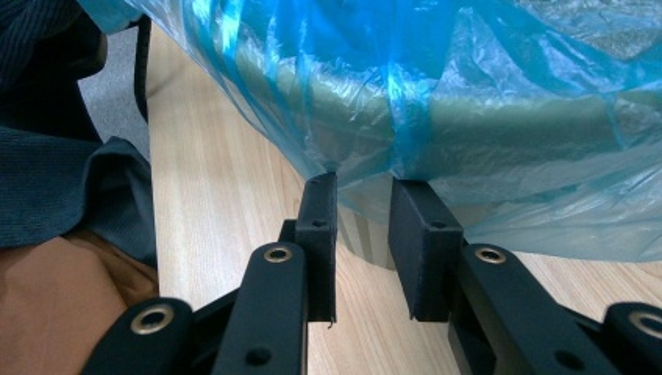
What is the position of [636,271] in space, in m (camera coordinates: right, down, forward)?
(0.215, 0.059, 0.237)

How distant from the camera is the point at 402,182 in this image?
9.8 centimetres

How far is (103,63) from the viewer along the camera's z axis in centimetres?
35.6

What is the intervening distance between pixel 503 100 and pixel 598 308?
23.4 centimetres

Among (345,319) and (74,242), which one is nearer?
(345,319)

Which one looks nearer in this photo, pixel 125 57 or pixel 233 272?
pixel 233 272

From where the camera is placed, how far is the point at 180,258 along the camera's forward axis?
0.283 meters

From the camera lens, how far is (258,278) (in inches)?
2.47

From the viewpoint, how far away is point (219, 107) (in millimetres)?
371

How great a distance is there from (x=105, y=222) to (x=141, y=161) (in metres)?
0.074

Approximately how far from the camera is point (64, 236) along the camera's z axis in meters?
0.320

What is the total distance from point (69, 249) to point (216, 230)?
12.5 cm

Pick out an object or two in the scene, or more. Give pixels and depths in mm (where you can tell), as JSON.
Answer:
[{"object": "overhanging bag", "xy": [391, 63]}, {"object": "dark sleeve", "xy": [71, 188], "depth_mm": 339}]

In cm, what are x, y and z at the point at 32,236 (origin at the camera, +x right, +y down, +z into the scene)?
(-27.4, 4.6, 30.9)

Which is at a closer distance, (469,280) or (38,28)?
(469,280)

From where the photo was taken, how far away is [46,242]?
0.303 meters

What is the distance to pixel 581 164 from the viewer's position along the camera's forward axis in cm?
8.3
